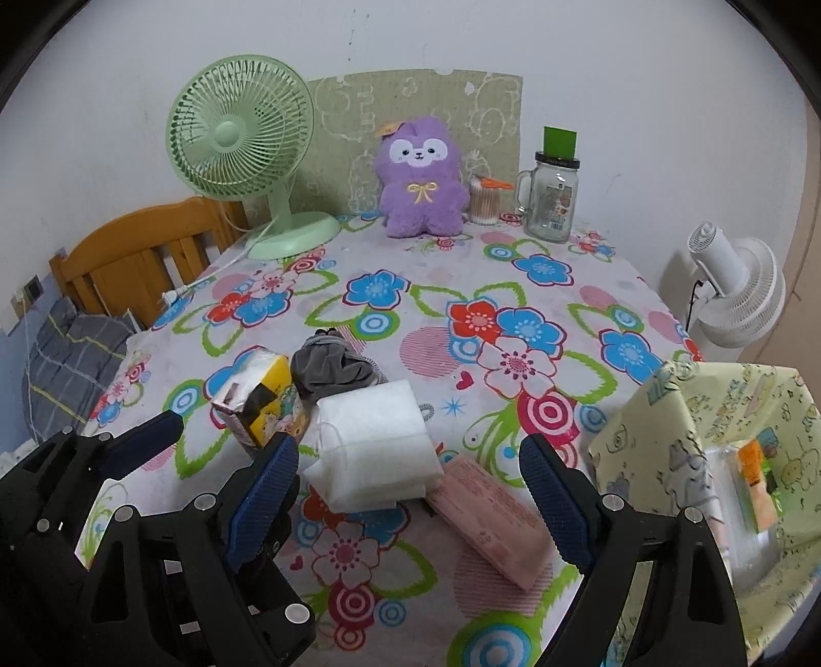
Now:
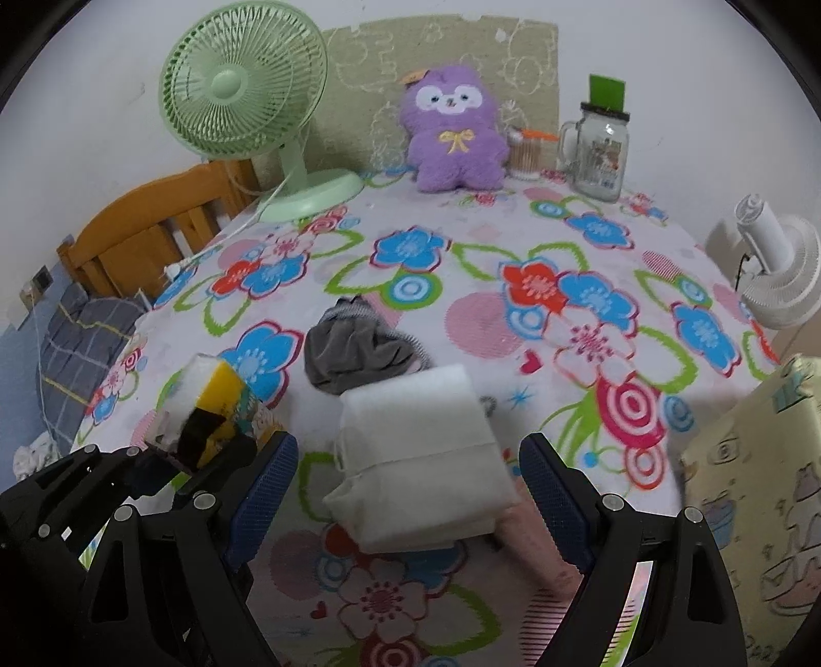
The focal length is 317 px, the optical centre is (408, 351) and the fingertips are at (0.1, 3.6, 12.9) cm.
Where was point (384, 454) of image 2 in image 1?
[349, 442]
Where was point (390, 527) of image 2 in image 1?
[351, 494]
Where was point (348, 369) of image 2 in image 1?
[323, 382]
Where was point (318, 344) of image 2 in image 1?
[302, 363]
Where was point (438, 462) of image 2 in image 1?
[386, 446]
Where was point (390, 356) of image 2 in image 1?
[354, 373]
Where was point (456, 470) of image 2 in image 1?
[398, 452]
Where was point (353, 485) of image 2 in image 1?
[325, 464]
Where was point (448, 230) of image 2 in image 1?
[409, 274]
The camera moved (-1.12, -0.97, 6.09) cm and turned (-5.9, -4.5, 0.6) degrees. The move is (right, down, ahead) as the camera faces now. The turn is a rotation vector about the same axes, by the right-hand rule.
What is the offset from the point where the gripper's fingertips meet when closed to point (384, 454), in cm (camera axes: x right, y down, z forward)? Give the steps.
Match in image 1: (349, 442)
Lens distortion: small
With the camera's turn undone = (349, 442) rotated by (5.9, 4.5, -0.6) degrees = (376, 407)
Parallax in y = 407 − 454 = -47 px
Pixels from centre = 407 − 351 = 56 px
Depth = (focal length × move down − pixels from centre × move ahead) ÷ parallax = (317 × (-0.97) − 56 × 6.09) ÷ (-47) = (-307.49 − 341.04) ÷ (-47) = -648.53 ÷ (-47) = 13.8 cm
Right of the camera ≈ -1.1 cm
Down from the camera ≈ 4.7 cm
Offset = (right, down, depth) − fingertips = (-1.1, 4.7, 13.8) − (0.1, 3.6, 12.9) = (-1.2, 1.1, 0.9) cm
Would the fingertips close on that exact spot? maybe
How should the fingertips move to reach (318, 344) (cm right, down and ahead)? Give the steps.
Match in image 1: (302, 363)
Lens distortion: too large to triangulate
Estimated depth ≈ 17.1 cm
Right of the camera = (x − centre x) × depth ÷ focal length = (318 − 408) × 17.1 ÷ 317 = -4.9 cm
Down from the camera = (y − centre y) × depth ÷ focal length = (344 − 351) × 17.1 ÷ 317 = -0.4 cm
Offset = (right, down, depth) − fingertips = (-4.9, -0.4, 17.1) − (0.1, 3.6, 12.9) = (-5.0, -4.0, 4.2) cm
Would the fingertips close on that exact spot? no
